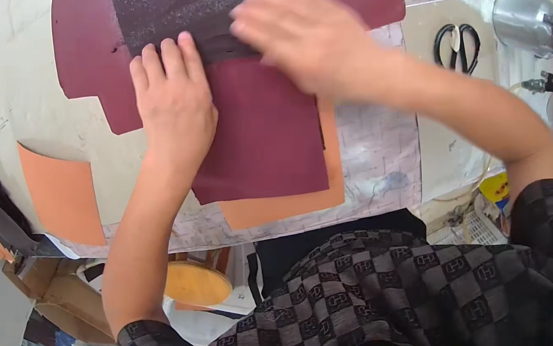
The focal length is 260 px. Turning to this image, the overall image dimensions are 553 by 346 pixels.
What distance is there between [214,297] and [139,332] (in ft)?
2.28

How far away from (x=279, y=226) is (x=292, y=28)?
1.156ft

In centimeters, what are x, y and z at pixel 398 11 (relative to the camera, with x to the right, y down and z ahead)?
(16.8, -22.1, 27.8)

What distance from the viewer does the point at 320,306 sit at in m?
0.24

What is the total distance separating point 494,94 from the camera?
201mm

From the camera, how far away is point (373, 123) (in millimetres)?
383

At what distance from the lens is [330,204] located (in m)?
0.47

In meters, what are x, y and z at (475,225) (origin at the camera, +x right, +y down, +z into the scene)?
(1.567, 0.454, 1.584)

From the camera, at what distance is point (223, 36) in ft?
0.94

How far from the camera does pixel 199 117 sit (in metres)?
0.27

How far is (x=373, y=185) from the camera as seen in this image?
44.4 cm

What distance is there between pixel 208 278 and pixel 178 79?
716 millimetres

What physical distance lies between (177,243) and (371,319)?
0.41 meters

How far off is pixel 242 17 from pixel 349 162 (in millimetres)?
282

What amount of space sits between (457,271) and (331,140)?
26.5 cm

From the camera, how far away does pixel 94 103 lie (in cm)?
31.5

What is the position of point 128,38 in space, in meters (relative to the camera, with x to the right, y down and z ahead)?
(-0.198, -0.172, 0.267)

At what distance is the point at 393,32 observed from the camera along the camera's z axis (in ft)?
0.98
